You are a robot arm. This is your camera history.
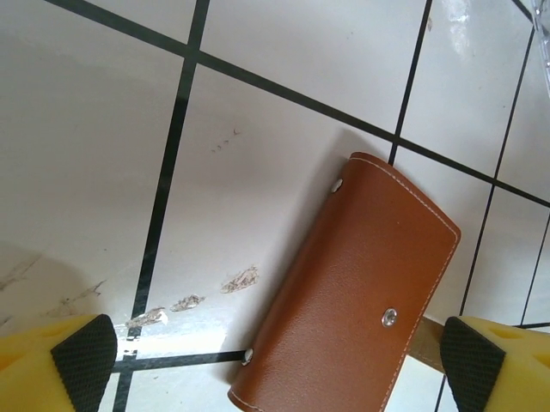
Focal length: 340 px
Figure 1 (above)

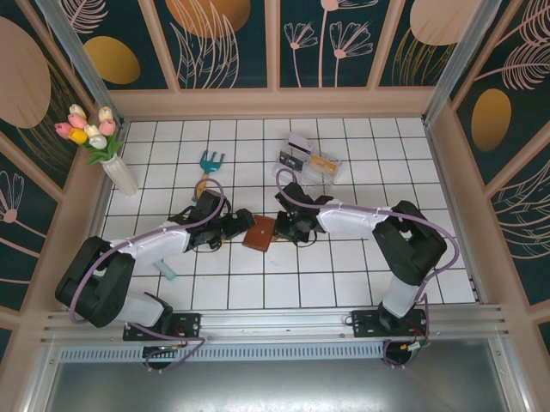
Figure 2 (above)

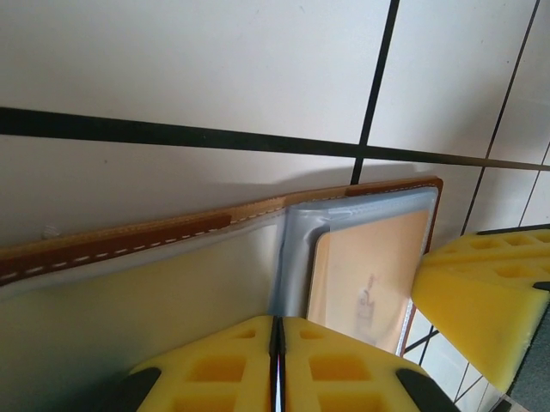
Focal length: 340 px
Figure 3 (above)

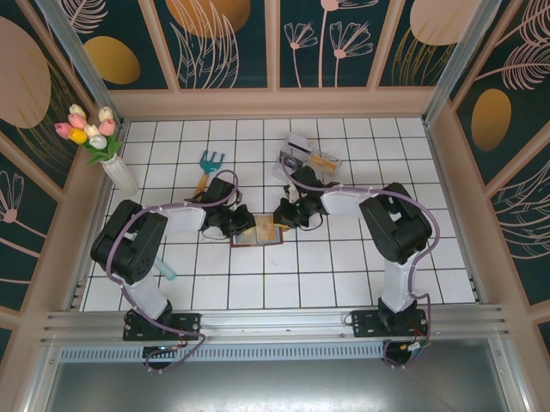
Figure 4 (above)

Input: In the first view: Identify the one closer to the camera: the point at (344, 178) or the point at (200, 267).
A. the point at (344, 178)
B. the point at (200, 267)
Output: B. the point at (200, 267)
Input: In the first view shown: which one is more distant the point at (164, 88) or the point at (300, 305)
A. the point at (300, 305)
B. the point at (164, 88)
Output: A. the point at (300, 305)
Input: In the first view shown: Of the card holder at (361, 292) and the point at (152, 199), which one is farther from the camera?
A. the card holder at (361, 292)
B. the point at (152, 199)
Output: A. the card holder at (361, 292)
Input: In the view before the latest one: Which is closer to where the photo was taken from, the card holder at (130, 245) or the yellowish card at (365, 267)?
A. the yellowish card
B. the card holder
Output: B. the card holder
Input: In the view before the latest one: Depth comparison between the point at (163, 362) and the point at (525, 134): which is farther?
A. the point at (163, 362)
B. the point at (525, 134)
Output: B. the point at (525, 134)
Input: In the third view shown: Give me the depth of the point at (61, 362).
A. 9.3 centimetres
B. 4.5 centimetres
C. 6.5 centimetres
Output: C. 6.5 centimetres
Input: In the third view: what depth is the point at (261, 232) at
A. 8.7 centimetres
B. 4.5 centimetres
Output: A. 8.7 centimetres
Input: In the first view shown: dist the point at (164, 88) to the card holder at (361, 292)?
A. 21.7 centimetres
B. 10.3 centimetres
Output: B. 10.3 centimetres
